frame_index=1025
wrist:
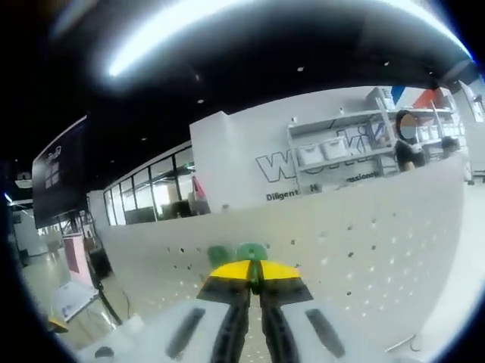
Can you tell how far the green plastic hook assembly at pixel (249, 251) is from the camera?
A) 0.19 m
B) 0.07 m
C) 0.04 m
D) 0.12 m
D

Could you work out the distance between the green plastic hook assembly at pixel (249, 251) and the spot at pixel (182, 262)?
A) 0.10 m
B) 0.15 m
A

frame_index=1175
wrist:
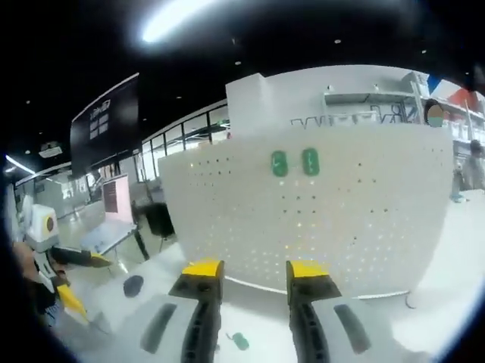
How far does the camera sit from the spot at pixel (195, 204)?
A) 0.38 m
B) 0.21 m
A

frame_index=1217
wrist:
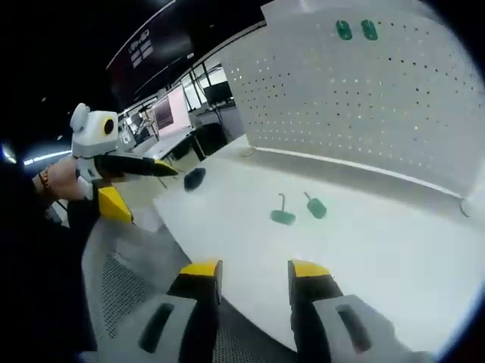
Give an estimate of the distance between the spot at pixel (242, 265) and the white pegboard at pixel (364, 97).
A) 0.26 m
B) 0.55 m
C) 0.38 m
C

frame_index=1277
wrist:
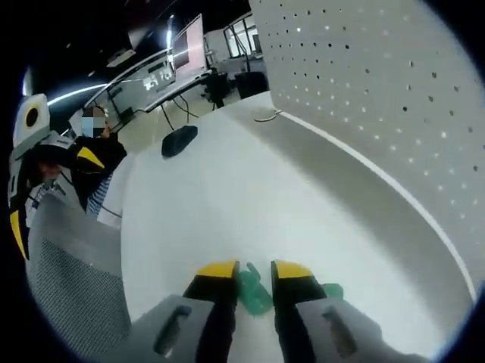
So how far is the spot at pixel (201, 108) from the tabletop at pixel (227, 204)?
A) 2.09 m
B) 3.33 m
B

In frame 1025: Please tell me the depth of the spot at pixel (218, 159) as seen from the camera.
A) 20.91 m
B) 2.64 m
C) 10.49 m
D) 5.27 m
B

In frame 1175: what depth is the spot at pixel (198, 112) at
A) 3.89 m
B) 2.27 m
A

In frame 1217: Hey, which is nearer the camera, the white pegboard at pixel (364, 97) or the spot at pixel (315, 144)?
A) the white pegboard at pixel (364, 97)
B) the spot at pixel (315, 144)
A

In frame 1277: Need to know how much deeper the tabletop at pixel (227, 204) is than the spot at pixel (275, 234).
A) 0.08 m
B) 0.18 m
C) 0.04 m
C

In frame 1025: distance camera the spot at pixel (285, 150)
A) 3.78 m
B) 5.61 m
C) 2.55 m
C

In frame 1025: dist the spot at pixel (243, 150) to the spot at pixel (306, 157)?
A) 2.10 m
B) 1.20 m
B

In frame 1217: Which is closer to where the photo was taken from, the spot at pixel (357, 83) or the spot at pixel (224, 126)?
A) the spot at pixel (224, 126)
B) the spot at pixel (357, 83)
B

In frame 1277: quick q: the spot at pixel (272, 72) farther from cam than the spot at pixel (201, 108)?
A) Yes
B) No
B

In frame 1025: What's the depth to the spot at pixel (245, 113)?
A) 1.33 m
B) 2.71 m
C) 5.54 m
B

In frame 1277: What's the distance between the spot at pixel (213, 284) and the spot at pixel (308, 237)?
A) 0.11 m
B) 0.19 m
A

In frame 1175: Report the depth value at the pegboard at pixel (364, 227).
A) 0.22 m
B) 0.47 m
A

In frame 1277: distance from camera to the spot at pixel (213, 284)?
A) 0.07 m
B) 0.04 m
A

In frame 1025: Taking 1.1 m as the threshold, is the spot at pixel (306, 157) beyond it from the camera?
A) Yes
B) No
A

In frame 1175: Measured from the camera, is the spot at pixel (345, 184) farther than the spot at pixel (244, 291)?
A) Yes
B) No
B

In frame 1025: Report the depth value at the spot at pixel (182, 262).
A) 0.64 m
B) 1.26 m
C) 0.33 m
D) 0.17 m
D

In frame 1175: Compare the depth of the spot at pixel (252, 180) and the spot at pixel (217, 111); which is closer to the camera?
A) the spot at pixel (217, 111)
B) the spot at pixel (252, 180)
B

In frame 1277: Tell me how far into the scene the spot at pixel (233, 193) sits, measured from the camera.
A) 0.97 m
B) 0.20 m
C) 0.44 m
B

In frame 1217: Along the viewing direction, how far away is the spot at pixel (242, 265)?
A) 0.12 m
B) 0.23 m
B

